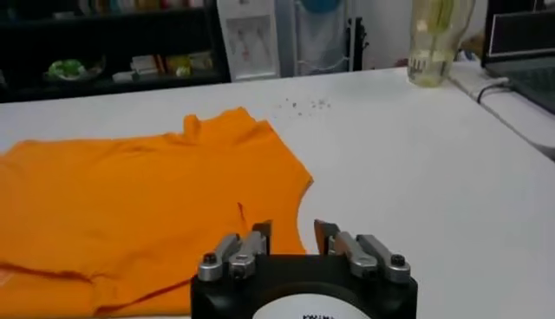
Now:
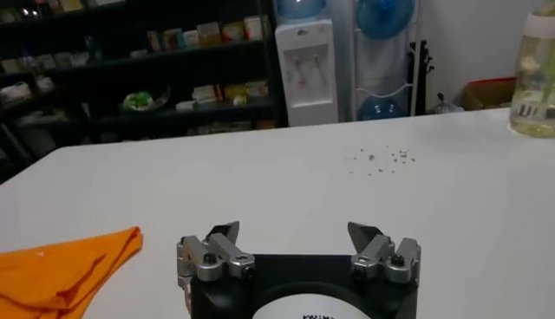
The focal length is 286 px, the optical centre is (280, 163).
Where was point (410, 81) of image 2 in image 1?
[347, 55]
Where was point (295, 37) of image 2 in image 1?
[237, 6]
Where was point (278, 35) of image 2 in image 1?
[220, 3]
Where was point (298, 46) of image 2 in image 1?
[241, 15]
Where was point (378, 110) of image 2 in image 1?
hidden
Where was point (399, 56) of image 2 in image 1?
[338, 31]
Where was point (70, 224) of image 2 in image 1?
out of view
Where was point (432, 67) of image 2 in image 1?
[367, 43]
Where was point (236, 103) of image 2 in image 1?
[179, 74]
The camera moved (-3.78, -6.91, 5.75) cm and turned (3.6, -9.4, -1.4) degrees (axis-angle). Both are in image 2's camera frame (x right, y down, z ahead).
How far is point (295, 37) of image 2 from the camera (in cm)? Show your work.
In image 1: (237, 6)
Lens distortion: small
Without the rotation = (237, 6) rotated by (-3.6, 9.4, 1.4) degrees = (288, 30)
Shift in x = 288 - 295 = -7 px, too small to triangulate
Depth: about 147.1 cm
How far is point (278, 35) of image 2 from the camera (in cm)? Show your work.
In image 1: (220, 3)
Lens distortion: small
Without the rotation = (220, 3) rotated by (-3.6, 9.4, 1.4) degrees = (272, 28)
Shift in y = 28 - 35 = -7 px, too small to triangulate
Depth: about 148.2 cm
